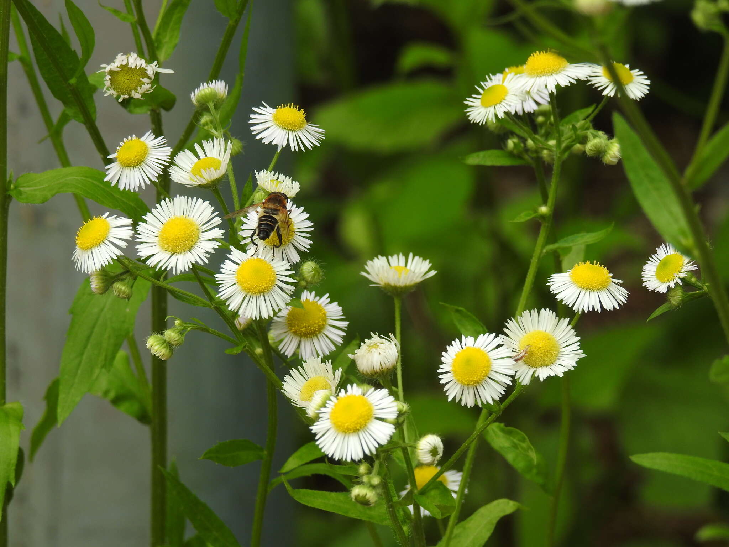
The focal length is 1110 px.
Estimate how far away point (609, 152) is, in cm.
22.8
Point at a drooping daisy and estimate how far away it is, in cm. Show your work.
Pixel: (178, 233)
Opposite edges: (138, 253), (218, 216)
Size in the image = sqrt((218 - 138)**2 + (253 - 216)**2) = 88 px
Real size ~ 1.7 cm
Distance = focal length * real size / size in the image = 1110 * 1.7 / 88 = 21.4 cm
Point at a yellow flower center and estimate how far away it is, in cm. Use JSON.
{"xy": [351, 413], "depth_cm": 19.7}
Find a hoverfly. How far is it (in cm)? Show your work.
Pixel: (269, 218)
Opposite edges: (224, 217), (288, 212)
Size in the image = sqrt((288 - 224)**2 + (217 - 212)**2) = 64 px
Real size ~ 1.2 cm
Distance = focal length * real size / size in the image = 1110 * 1.2 / 64 = 20.8 cm
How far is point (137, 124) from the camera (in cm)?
28.7
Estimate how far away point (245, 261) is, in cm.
20.8
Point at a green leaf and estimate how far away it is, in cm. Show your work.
Pixel: (94, 340)
Opposite edges: (59, 423), (138, 278)
Size in the image = sqrt((138 - 59)**2 + (423 - 278)**2) = 165 px
Real size ~ 3.6 cm
Distance = focal length * real size / size in the image = 1110 * 3.6 / 165 = 24.2 cm
